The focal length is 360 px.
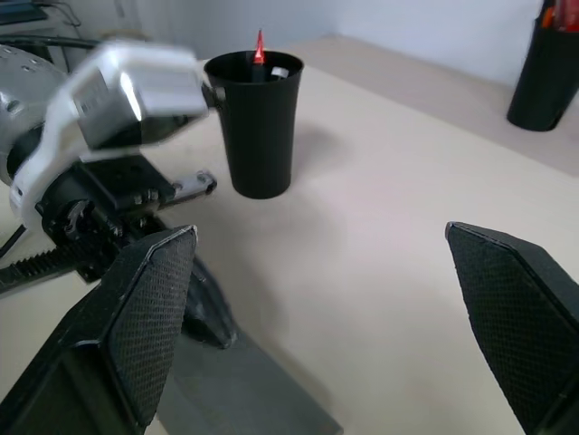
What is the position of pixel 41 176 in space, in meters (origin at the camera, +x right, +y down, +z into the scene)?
(-0.119, -0.020, 0.174)

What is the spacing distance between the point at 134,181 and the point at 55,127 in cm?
4.2

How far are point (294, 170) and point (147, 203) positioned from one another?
21.1cm

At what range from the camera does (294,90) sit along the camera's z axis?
11.16 inches

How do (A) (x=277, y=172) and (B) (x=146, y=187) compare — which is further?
(A) (x=277, y=172)

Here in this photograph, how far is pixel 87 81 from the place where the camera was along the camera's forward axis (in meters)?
0.139

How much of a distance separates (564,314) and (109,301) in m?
0.079

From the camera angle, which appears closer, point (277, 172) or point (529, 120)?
point (277, 172)

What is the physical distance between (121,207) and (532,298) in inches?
6.46

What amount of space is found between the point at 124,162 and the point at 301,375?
0.151 meters

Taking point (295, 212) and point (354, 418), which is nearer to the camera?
point (354, 418)

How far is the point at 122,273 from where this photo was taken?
69 millimetres

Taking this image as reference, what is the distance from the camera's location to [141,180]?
7.39 inches

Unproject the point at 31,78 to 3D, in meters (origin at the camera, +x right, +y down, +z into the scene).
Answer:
(-0.145, -0.079, 0.202)

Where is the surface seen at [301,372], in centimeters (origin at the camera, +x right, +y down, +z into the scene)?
(1.0, 8.7, 20.1)

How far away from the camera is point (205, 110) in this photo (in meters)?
0.157

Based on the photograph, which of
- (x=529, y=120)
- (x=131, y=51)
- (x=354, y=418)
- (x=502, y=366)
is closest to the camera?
(x=502, y=366)

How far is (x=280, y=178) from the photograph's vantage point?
0.329 m

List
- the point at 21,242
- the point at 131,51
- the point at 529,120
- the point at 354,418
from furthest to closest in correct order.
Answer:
the point at 529,120 → the point at 21,242 → the point at 354,418 → the point at 131,51

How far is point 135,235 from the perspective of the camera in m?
0.179

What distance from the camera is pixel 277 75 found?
0.307m

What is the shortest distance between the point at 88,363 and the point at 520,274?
3.15 inches

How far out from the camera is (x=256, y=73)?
312 mm
